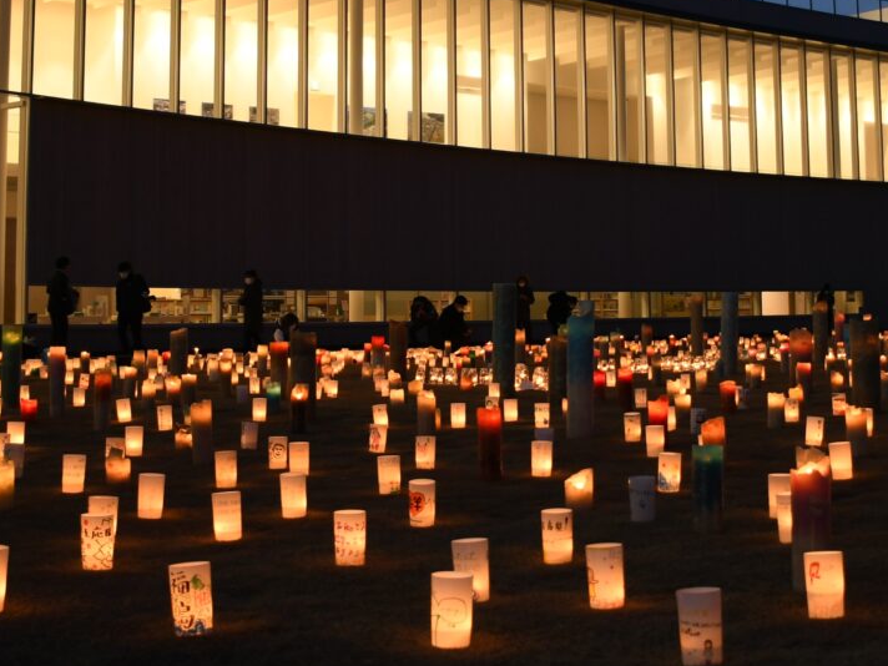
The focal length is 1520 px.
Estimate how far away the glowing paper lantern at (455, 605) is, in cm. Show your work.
Edges: (453, 571), (451, 650)
Actual span ≈ 28.4 cm
Span in the image = √((453 − 451)² + (650 − 571)²) = 79 px
Distance from the camera = focal length × actual span ÷ span in the image = 1520 × 28.4 ÷ 79 = 546.4 cm
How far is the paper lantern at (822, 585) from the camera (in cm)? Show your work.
Edges: (824, 550), (827, 620)
Actual span ≈ 26.7 cm
Span in the image = √((827 − 824)² + (620 − 550)²) = 70 px
Distance from the camera = focal length × actual span ÷ span in the image = 1520 × 26.7 ÷ 70 = 579.8 cm
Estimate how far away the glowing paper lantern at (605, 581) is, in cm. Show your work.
Edges: (604, 542), (607, 610)
Actual span ≈ 27.0 cm
Span in the image = √((607 − 604)² + (610 − 542)²) = 68 px
Distance from the camera = focal length × actual span ÷ span in the image = 1520 × 27.0 ÷ 68 = 603.5 cm
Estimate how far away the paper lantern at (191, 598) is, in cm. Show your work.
Edges: (188, 562), (193, 635)
Actual span ≈ 27.6 cm
Span in the image = √((193 − 188)² + (635 − 562)²) = 73 px
Distance from the camera = focal length × actual span ÷ span in the image = 1520 × 27.6 ÷ 73 = 574.7 cm
